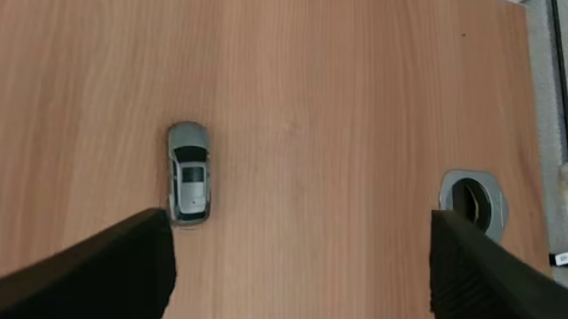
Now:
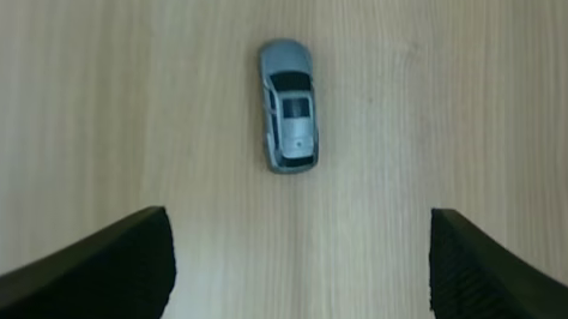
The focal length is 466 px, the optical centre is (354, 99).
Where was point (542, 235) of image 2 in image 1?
[394, 276]
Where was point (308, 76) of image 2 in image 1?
[205, 150]
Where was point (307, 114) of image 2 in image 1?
[201, 179]
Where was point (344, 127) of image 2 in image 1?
[233, 189]
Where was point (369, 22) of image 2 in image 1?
[258, 107]
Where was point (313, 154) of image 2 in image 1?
[205, 210]
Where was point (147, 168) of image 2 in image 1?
[69, 221]
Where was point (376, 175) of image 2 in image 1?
[258, 227]
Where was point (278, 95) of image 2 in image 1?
[179, 164]
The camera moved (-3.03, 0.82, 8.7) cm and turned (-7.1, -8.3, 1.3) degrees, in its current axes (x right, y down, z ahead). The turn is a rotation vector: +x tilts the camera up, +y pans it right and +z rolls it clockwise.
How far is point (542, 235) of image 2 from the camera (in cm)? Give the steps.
In image 1: (394, 276)
Lens distortion: small
Without the rotation = (394, 276) rotated by (7.1, 8.3, -1.3) degrees = (464, 214)
Shift in x = 464 - 542 = -78 px
Pixels from centre = 464 - 354 = 110 px
Depth = (focal length * move right - pixels from centre * move ahead) / shift = (466 * (-3.03) - 110 * 8.7) / (-78) = (-1411.98 - 957) / (-78) = -2368.98 / (-78) = 30.4 cm
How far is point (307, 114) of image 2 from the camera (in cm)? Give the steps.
In image 1: (201, 179)
Lens distortion: small
Without the rotation = (201, 179) rotated by (7.1, 8.3, -1.3) degrees = (276, 121)
Shift in x = 276 - 307 = -31 px
Pixels from centre = 276 - 354 = -78 px
Depth = (focal length * move right - pixels from centre * move ahead) / shift = (466 * (-3.03) - (-78) * 8.7) / (-31) = (-1411.98 - (-678.6)) / (-31) = -733.38 / (-31) = 23.7 cm
